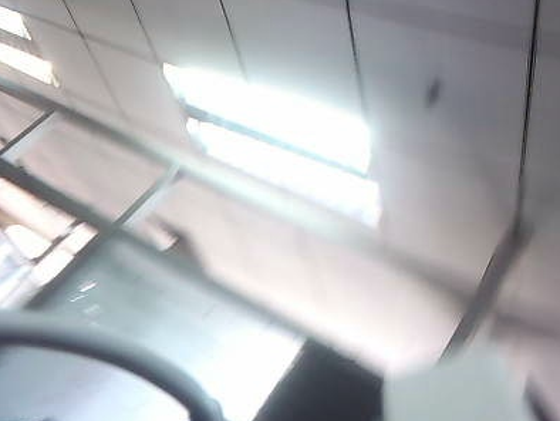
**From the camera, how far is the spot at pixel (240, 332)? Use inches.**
85.2 in.

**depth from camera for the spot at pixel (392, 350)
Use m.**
3.285 m.

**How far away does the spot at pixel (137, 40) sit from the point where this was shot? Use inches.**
109.1 in.

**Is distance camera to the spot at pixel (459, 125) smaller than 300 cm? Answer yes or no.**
Yes.

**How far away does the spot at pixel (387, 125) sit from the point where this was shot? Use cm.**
213.6 cm.

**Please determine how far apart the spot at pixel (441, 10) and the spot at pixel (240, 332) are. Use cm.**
118.7 cm.

